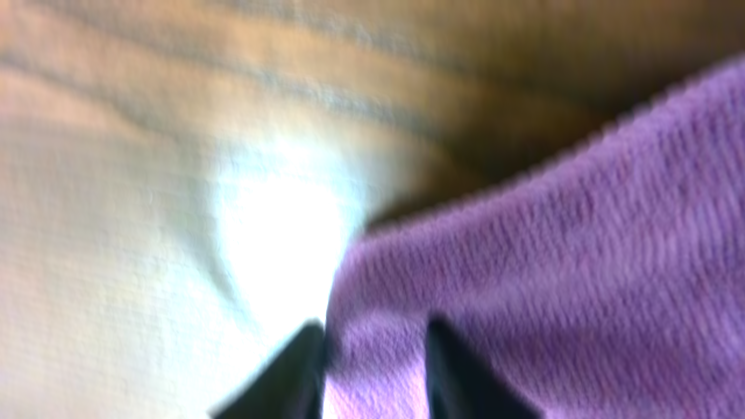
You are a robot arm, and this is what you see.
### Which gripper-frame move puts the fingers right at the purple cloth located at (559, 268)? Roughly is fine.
Right: 41 mm / up: 25 mm / back: 3 mm

